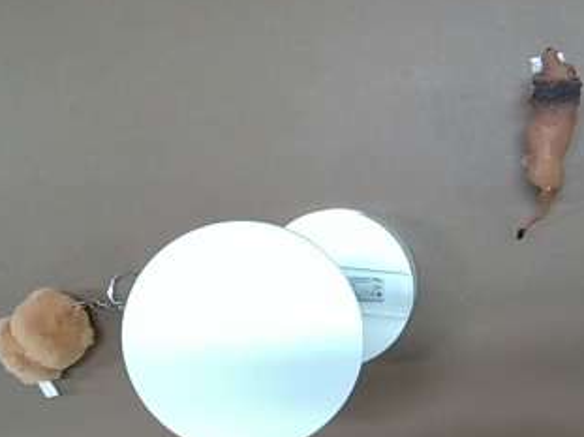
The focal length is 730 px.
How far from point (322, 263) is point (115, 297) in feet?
0.99

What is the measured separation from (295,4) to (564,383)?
35.3 cm

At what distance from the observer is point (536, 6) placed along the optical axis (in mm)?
527

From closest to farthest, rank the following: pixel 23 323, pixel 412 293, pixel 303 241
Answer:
pixel 303 241, pixel 412 293, pixel 23 323

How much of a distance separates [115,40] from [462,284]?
1.081 feet

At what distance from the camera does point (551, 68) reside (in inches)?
18.23

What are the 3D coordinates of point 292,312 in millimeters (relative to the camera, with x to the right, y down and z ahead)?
(1, 46, 356)

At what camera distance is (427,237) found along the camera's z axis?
550 mm

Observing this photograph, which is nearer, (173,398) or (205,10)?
(173,398)

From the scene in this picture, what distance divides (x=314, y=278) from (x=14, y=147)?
36.7 cm

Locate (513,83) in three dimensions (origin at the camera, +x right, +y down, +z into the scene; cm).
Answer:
(16.4, -10.0, 53.2)

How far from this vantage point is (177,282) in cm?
35.8

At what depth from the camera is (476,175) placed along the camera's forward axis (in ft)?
1.77

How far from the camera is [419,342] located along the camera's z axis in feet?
1.82

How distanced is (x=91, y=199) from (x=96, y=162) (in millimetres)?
30

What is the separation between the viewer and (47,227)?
62.1cm

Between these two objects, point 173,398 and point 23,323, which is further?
point 23,323

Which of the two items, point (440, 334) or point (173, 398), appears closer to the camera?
point (173, 398)

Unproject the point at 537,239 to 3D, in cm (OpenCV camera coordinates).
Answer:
(18.5, 1.5, 53.1)

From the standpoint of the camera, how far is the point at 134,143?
60.1 cm

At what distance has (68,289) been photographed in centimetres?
61.8

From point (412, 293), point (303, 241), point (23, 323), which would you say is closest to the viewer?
point (303, 241)

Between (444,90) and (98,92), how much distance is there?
0.888ft
